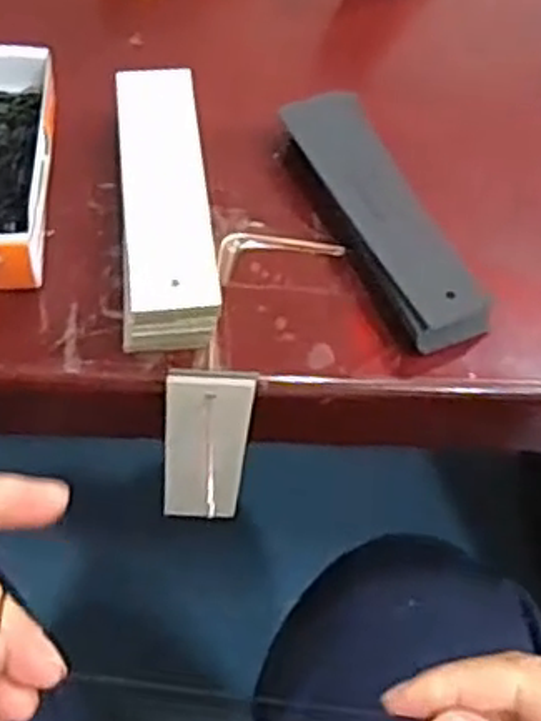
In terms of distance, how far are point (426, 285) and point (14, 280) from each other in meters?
0.157

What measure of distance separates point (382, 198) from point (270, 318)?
0.068m

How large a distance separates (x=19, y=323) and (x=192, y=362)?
2.72 inches

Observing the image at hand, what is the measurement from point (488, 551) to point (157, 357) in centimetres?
75.4

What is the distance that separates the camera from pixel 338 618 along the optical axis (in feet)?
1.886

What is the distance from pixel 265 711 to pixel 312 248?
1.029 feet

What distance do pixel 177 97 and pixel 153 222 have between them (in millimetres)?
71

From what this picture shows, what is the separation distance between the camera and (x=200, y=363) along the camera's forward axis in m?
0.368

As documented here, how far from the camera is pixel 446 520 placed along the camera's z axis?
105.7 centimetres

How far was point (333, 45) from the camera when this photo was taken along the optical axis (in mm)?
534

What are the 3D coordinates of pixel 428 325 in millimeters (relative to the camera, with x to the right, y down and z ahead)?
(59, -15, 361)

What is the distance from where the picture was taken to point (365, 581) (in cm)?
57.9

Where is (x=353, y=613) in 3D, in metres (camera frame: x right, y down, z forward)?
(0.047, 0.141, 0.571)

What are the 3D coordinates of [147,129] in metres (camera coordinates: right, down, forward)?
(-0.051, -0.096, 0.384)

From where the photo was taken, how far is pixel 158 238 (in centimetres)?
35.6

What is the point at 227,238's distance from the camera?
393 mm

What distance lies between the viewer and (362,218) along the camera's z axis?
382mm

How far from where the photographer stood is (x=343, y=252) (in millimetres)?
399
